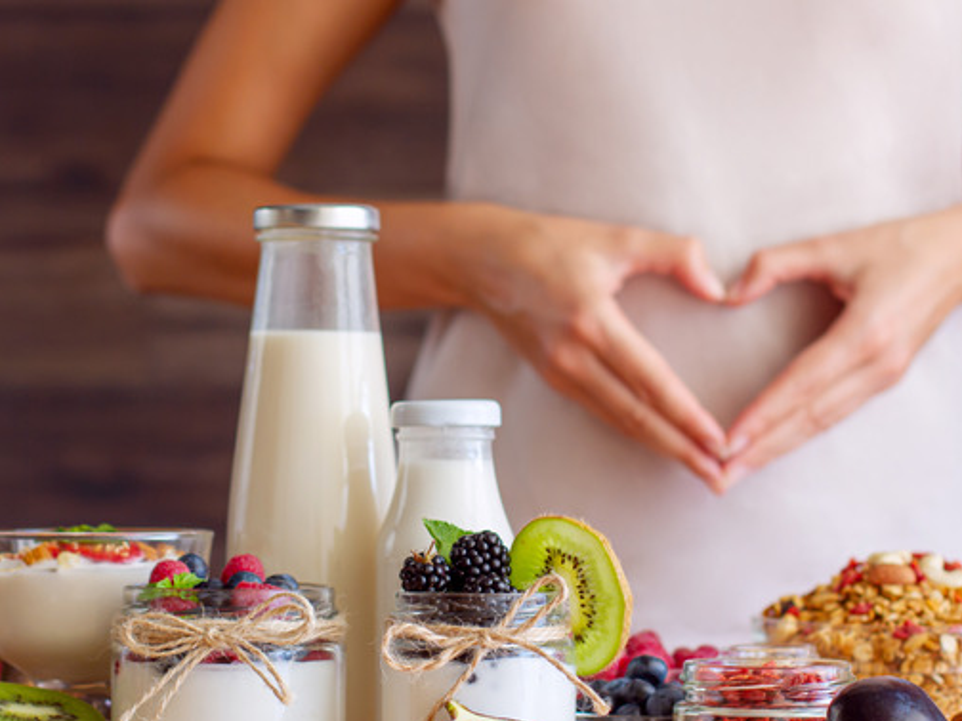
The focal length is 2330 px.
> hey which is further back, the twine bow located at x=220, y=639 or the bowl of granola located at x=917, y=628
The bowl of granola.
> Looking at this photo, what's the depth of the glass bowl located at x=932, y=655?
113.9 cm.
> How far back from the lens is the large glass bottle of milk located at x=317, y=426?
107.8 cm.
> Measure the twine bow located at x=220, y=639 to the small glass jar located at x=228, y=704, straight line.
2.8 cm.
